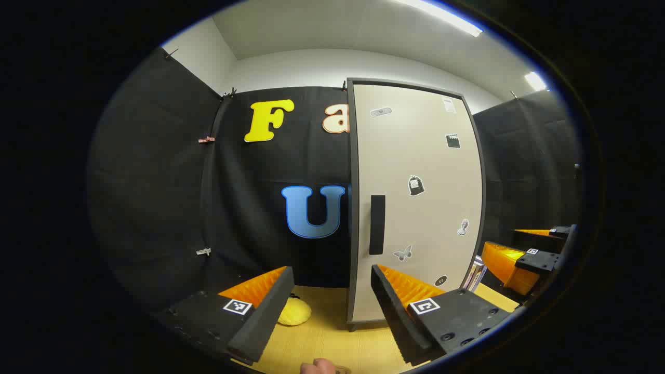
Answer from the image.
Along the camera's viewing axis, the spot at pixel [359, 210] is 35.9 cm out.
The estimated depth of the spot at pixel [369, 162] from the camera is 35.7 cm.
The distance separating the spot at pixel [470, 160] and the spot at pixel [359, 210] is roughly 34.4 cm.
